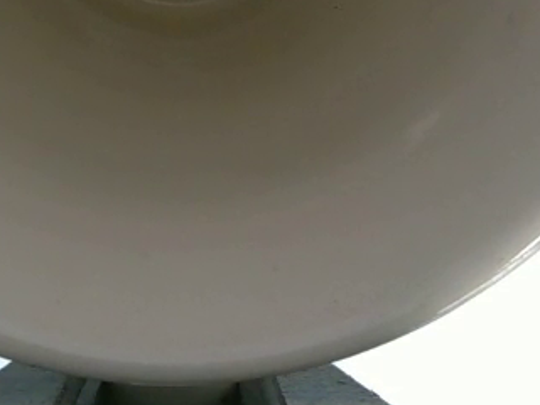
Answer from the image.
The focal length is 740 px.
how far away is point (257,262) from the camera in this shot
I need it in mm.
87 mm

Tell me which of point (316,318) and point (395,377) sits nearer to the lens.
point (316,318)

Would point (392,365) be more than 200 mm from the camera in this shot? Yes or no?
yes

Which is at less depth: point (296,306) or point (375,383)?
point (296,306)

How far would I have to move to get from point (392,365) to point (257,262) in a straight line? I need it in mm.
171 mm

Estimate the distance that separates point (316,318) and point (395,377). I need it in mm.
179 mm

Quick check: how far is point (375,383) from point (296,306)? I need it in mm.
178 mm

